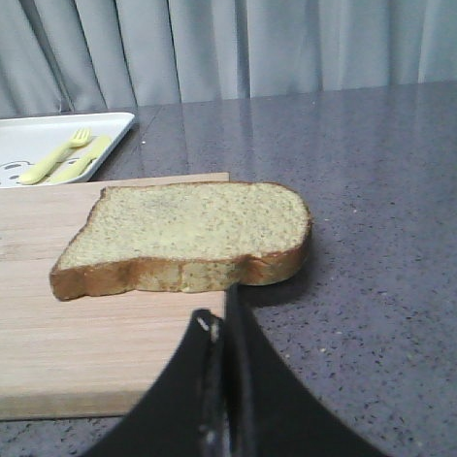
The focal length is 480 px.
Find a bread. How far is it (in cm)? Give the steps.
Position in the image: (198, 236)
Opposite edges: (69, 244), (311, 230)
Apparent size = sqrt((311 - 69)^2 + (244 - 230)^2) = 242 px
Physical size: about 13.9 cm
Depth = focal length * physical size / apparent size = 480 * 13.9 / 242 = 27.6 cm
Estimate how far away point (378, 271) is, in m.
0.28
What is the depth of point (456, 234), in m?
0.31
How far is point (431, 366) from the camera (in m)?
0.21
